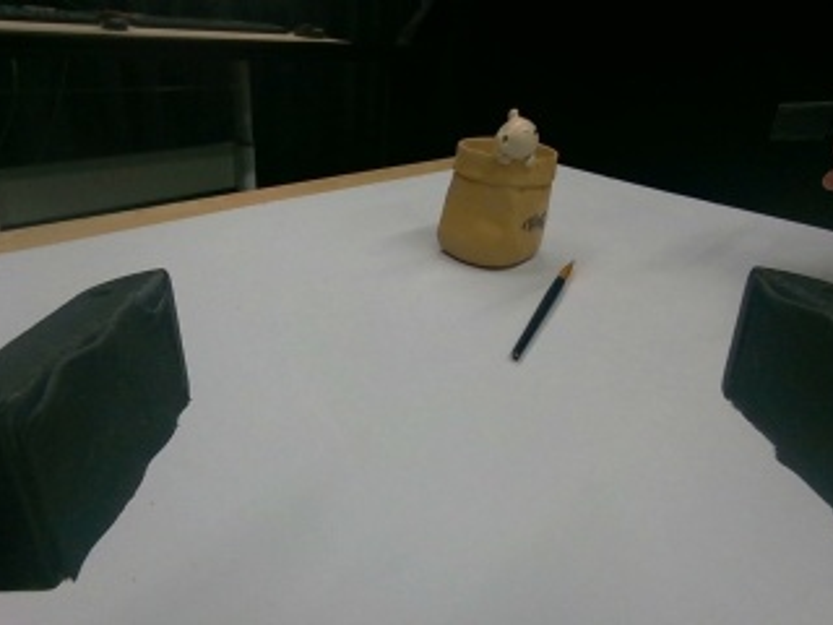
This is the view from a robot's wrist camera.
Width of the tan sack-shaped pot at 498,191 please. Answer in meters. Something like 0.070 meters.
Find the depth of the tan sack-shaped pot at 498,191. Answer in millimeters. About 380 millimeters.
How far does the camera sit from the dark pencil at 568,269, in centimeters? I'd say 39.8 centimeters.
